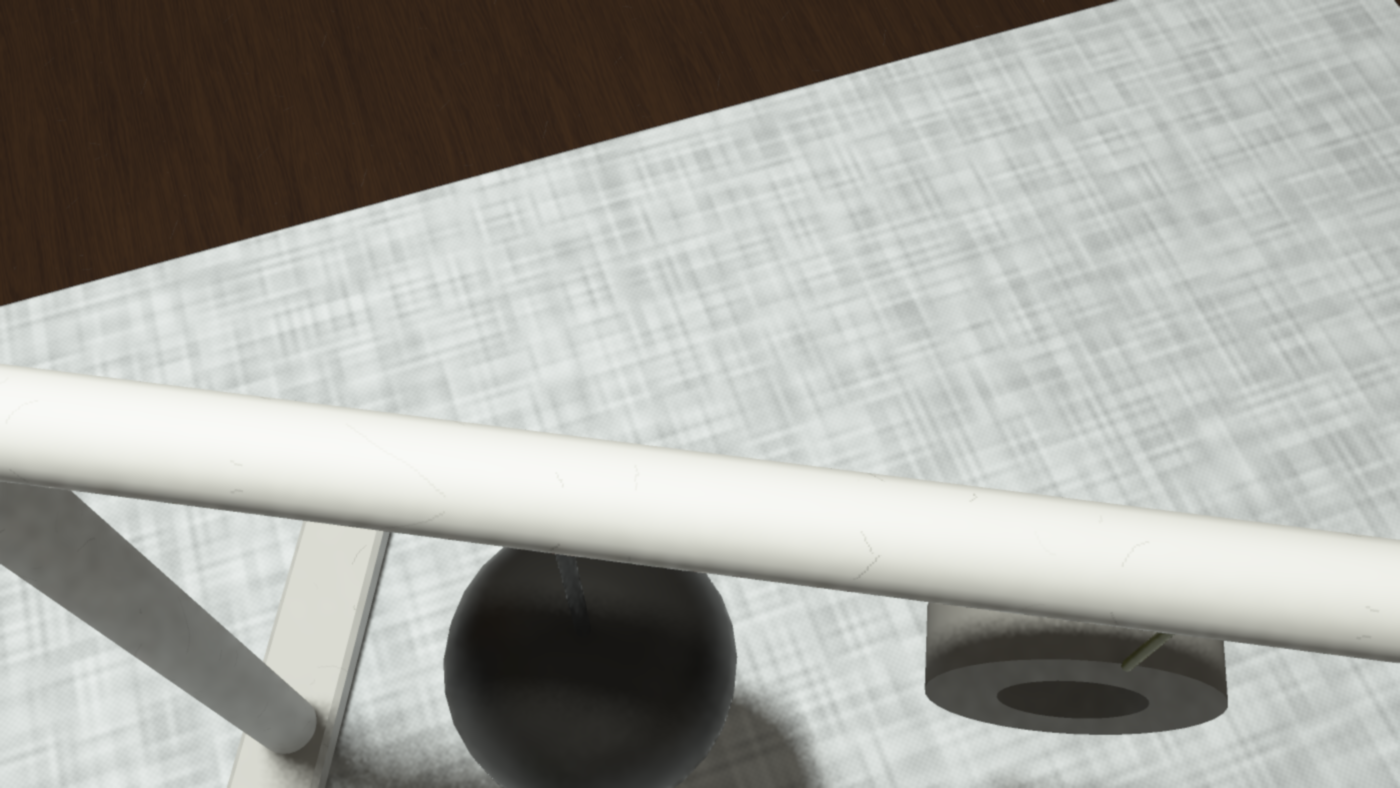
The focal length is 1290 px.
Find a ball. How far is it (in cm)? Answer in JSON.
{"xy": [593, 685], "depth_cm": 27.9}
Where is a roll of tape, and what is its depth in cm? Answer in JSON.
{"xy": [1068, 652], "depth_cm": 25.5}
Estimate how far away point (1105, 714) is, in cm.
29.2
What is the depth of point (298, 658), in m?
0.447
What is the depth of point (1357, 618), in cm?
19.6
